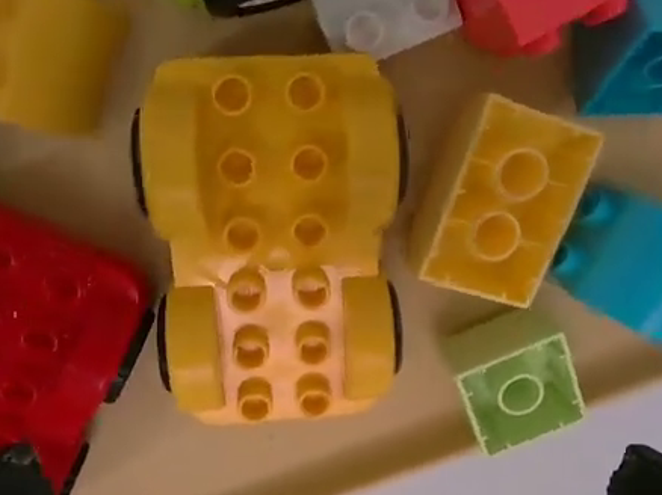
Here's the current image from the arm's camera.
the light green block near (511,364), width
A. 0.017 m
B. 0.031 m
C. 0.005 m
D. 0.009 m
B

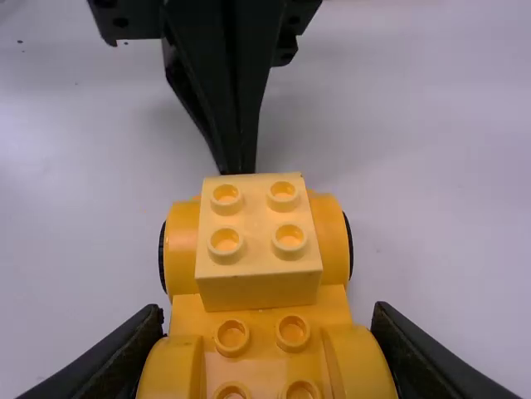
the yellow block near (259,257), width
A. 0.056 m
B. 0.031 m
B

